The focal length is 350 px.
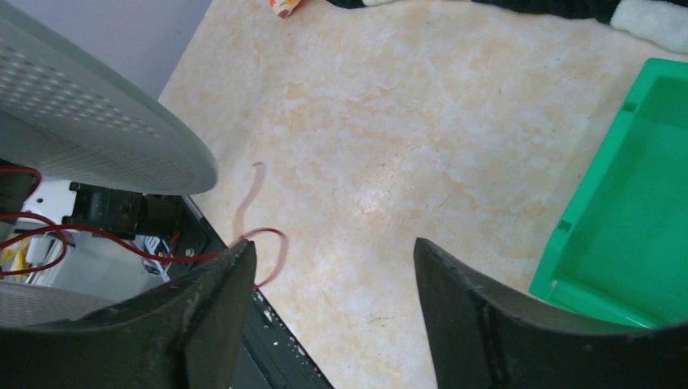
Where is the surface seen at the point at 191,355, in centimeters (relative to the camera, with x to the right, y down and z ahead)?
(-3.7, 3.8, 8.3)

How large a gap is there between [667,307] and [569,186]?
4.40 inches

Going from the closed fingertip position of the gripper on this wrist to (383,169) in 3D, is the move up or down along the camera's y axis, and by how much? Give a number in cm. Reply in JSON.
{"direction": "up", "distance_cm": 5.2}

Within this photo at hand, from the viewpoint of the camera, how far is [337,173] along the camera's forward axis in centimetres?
44.0

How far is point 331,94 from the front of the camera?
0.470m

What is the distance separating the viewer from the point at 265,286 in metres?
0.466

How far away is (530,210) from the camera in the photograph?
0.320m

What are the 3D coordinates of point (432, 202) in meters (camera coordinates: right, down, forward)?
(0.092, 0.006, 0.370)

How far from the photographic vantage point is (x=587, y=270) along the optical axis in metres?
0.287

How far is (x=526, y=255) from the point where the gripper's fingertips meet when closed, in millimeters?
239

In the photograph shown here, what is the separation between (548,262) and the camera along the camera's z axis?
9.85 inches

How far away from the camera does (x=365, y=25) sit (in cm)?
46.1

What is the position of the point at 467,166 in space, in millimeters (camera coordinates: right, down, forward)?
(126, -31, 358)

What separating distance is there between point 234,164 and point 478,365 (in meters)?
0.513

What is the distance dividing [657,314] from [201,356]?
324 millimetres

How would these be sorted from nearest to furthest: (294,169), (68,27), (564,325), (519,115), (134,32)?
(564,325)
(519,115)
(294,169)
(68,27)
(134,32)

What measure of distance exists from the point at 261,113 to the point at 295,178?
134 millimetres

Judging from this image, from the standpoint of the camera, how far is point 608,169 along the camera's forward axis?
23.0cm

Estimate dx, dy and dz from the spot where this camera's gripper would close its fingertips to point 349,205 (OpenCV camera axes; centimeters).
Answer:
(1.0, -1.0, 27.3)

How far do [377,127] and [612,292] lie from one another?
277 mm

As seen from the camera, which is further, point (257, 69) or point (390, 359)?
point (257, 69)

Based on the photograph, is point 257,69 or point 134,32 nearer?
point 257,69

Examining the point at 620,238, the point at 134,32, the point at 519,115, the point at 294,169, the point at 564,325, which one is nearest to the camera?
the point at 564,325

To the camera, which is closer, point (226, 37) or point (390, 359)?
point (390, 359)

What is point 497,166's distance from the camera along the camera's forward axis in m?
0.343

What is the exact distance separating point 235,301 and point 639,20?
14.59 inches

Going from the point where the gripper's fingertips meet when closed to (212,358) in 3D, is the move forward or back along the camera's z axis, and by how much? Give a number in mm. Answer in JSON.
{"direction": "back", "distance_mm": 52}
